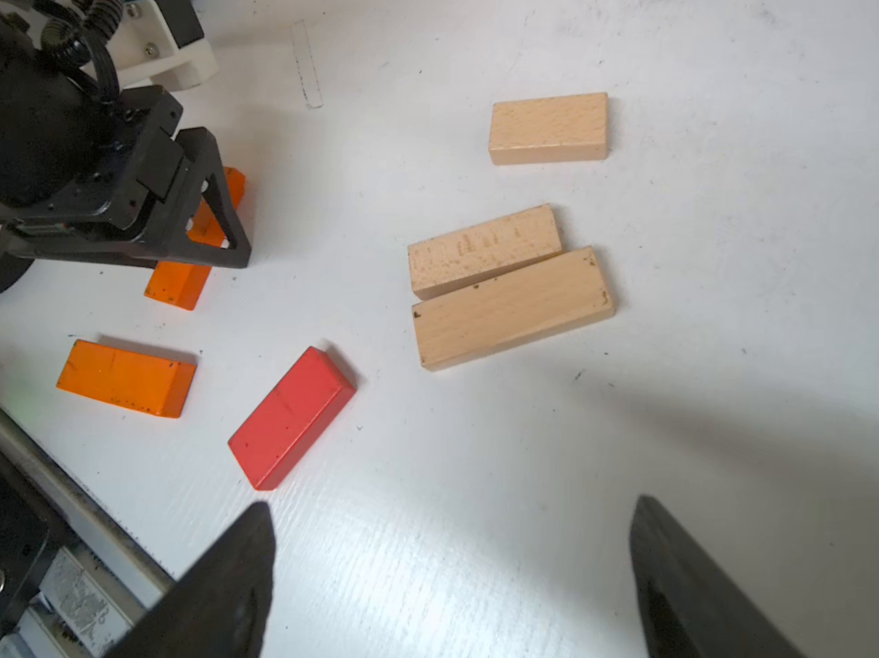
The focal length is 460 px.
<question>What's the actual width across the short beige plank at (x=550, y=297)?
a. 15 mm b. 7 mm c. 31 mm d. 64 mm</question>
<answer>c.</answer>
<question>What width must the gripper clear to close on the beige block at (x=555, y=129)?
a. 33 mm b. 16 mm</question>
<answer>a.</answer>
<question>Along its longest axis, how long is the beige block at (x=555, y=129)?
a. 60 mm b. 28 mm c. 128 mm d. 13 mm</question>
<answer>a.</answer>
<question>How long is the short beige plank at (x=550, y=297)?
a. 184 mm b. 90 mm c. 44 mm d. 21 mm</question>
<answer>b.</answer>
